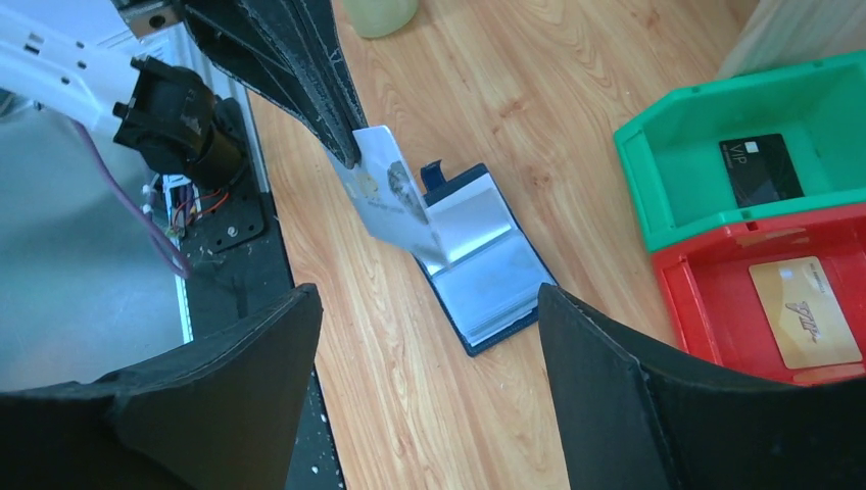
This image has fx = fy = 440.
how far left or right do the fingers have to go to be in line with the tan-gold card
Right 31.0cm.
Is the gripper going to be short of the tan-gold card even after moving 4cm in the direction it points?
Yes.
